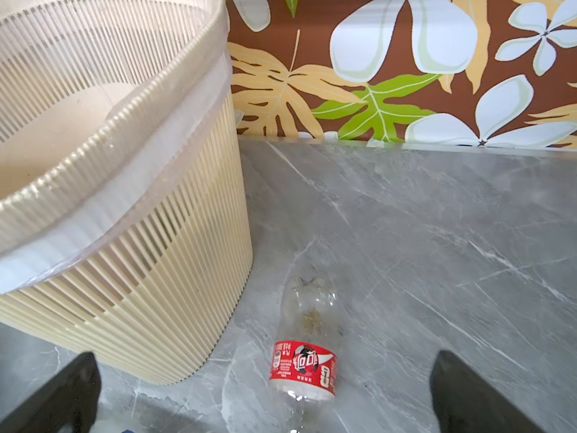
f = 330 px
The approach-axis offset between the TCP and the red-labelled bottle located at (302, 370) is 13 cm.
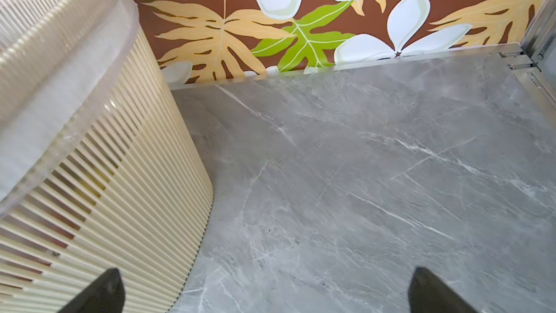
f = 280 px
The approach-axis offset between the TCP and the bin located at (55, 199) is 7 cm.
